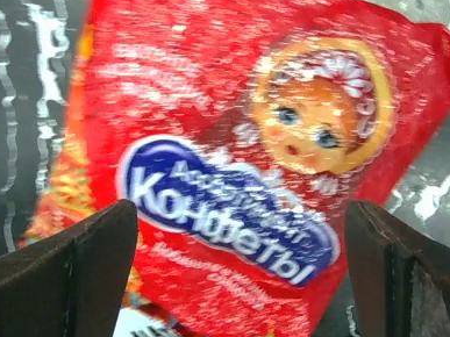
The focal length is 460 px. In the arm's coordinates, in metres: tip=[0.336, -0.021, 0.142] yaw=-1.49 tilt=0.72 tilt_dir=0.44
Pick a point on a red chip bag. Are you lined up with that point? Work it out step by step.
Red chip bag: at (254, 164)
Spot straight below the gripper: (293, 157)
Error right in the picture ≈ -0.019 m
Error up in the picture ≈ -0.004 m
Picture right, in the arm's axes = (cos(yaw), sin(yaw)) = (cos(-1.49), sin(-1.49)) = (0.081, -0.997)
Picture up, in the arm's axes = (-sin(yaw), cos(yaw)) = (0.997, 0.081)
Move = error right · picture right + error up · picture up = -0.019 · (0.081, -0.997) + (-0.004) · (0.997, 0.081) = (-0.006, 0.019) m
Goal = tip + move = (0.336, -0.021) + (-0.006, 0.019) = (0.330, -0.002) m
Distance to move = √((-0.006)² + 0.019²) = 0.01992 m
Lined up (within 0.02 m)? 0.01992 < 0.02, so yes
